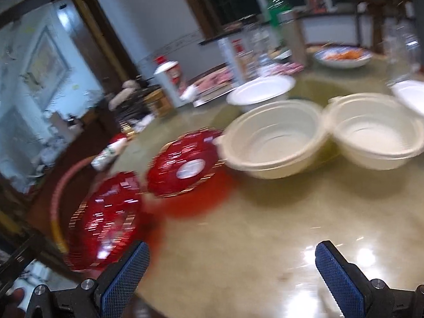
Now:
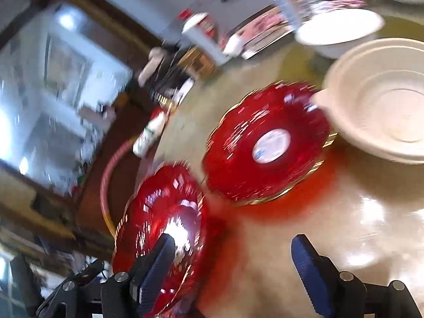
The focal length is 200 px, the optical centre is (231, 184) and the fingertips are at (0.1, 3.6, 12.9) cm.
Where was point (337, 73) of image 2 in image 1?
[235, 125]
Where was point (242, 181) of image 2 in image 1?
[166, 186]
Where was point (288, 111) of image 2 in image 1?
[208, 148]
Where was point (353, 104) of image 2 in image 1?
[245, 145]
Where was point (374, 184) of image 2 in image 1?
[256, 197]
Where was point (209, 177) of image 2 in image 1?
[146, 184]
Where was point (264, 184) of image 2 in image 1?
[179, 189]
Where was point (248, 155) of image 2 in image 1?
[174, 173]
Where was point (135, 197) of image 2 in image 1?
[93, 192]
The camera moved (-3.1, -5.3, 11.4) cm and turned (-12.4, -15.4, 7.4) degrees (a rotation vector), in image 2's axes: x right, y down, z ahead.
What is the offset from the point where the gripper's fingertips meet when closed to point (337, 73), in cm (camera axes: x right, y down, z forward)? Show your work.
In image 1: (235, 125)
Lens distortion: too large to triangulate
Depth ≈ 14.7 cm
Right of the camera ≈ 10.0 cm
Down from the camera ≈ -10.3 cm
From the fingertips = (right, down, depth) − fingertips = (10.0, -10.3, 14.7) − (0.1, 3.6, 12.9) = (9.9, -13.9, 1.8) cm
Would the fingertips close on that exact spot? no
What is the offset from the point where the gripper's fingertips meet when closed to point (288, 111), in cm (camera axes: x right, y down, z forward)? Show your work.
In image 1: (208, 148)
Lens distortion: too large to triangulate
Depth ≈ 21.4 cm
Right of the camera ≈ 6.7 cm
Down from the camera ≈ -8.4 cm
From the fingertips = (right, down, depth) − fingertips = (6.7, -8.4, 21.4) − (0.1, 3.6, 12.9) = (6.6, -12.0, 8.5) cm
Would the fingertips close on that exact spot? no
